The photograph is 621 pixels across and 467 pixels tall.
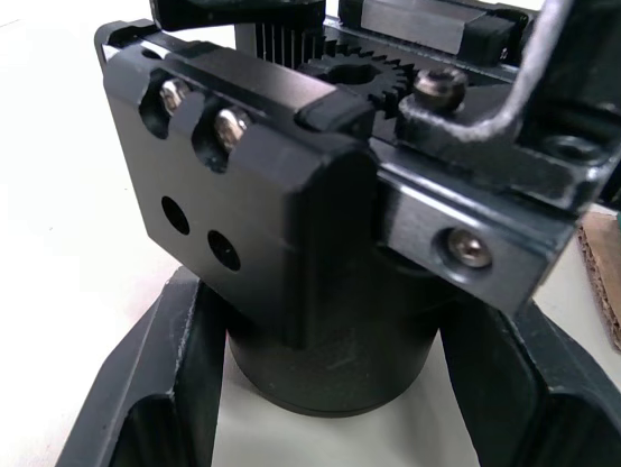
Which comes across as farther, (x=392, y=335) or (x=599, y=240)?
(x=599, y=240)

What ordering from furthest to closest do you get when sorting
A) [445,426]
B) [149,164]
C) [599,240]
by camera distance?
[599,240]
[445,426]
[149,164]

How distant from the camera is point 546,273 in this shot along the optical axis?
50 mm

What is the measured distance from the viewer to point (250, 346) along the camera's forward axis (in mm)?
80

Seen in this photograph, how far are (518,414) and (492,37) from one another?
0.055 m

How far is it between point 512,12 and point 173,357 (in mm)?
73

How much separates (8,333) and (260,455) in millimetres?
65

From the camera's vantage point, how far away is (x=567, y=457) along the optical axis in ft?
0.201

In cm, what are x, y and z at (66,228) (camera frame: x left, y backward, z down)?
(6.8, -12.1, -0.1)

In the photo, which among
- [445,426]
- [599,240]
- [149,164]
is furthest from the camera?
[599,240]

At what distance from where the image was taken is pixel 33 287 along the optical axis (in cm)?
10.7

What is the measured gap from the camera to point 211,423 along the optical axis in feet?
0.236

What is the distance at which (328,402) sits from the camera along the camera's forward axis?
82mm

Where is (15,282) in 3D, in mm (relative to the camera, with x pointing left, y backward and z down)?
(75, -108, 12)

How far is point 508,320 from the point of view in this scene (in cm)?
6.8

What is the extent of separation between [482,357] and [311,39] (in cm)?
5.9

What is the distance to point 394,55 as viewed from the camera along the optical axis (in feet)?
0.221

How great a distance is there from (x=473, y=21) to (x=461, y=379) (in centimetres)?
5.9

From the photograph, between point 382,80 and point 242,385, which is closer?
point 382,80

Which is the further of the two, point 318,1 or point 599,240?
point 599,240

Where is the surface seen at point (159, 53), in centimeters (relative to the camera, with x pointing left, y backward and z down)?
(2.1, -6.2, -2.5)

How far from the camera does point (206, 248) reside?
0.201ft

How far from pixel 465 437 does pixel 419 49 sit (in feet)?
0.240
